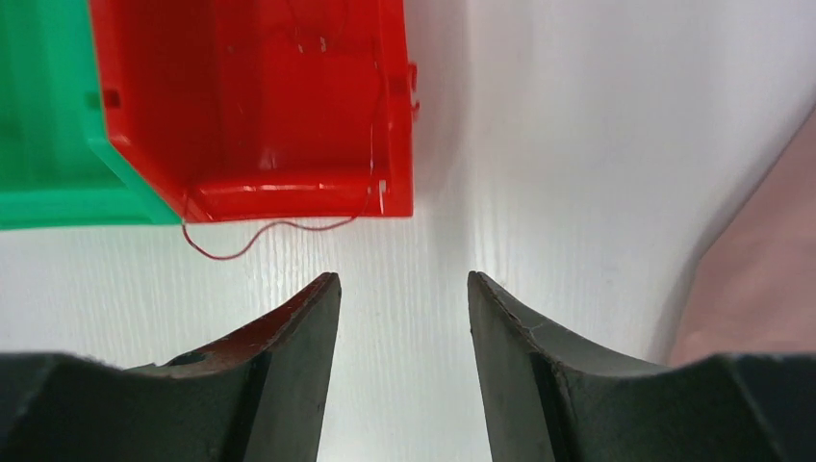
If the green tray at (83,164) were knocked straight sideways toward the farther of the photo's left and right edges, which edge would it head for, right or left?
right
Where should a robot be, left or right of the red bin at (259,89), to push it away from the side edge of the picture it's nearest?
left
